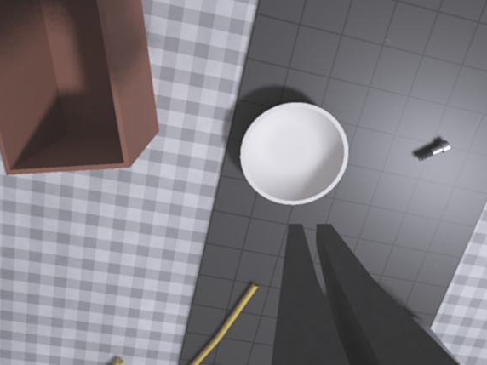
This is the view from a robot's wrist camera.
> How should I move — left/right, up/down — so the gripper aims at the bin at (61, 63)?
Shift 16.8cm left and 5.4cm up.
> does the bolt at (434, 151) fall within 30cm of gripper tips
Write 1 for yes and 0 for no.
1
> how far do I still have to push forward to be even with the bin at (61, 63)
Something like 15.2cm.
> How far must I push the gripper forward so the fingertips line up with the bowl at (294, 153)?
Close to 15.5cm.
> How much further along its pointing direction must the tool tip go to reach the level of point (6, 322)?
Point (6, 322) is 15.6cm ahead.
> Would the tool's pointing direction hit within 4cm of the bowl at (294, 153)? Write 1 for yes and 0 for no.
1
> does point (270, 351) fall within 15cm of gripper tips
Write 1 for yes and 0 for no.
0
